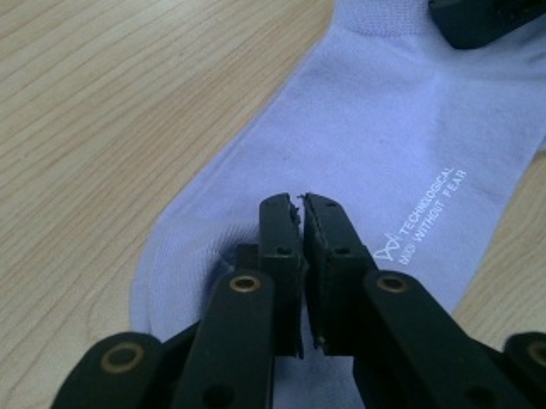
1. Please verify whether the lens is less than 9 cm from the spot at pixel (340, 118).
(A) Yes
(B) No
(B) No
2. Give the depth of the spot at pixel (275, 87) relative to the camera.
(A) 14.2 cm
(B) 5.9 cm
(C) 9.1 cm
(A) 14.2 cm
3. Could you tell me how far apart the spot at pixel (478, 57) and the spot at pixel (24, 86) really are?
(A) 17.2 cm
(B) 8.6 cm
(A) 17.2 cm
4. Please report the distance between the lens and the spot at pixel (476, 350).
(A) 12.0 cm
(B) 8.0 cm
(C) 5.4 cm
(C) 5.4 cm
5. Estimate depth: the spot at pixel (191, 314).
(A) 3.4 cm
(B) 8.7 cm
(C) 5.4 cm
(B) 8.7 cm
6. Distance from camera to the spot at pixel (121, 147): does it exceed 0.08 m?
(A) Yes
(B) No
(A) Yes
